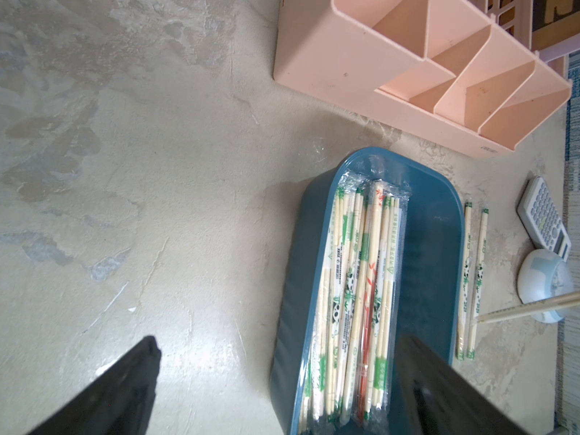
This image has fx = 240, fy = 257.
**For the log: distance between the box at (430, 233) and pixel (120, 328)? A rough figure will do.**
29cm

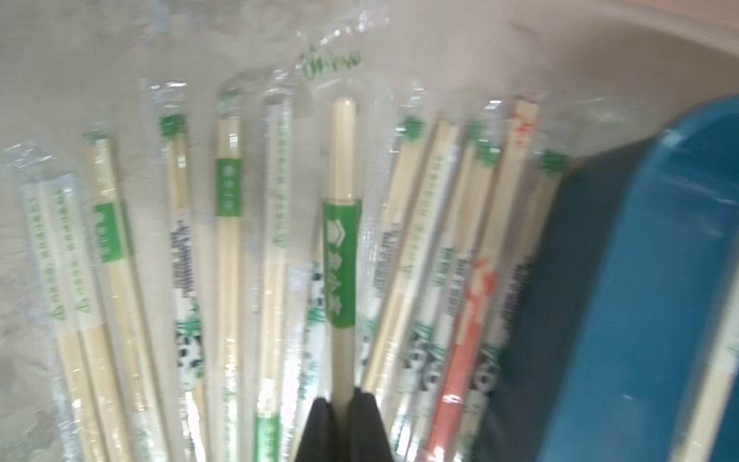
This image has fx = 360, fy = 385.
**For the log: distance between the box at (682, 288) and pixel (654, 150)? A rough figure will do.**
9cm

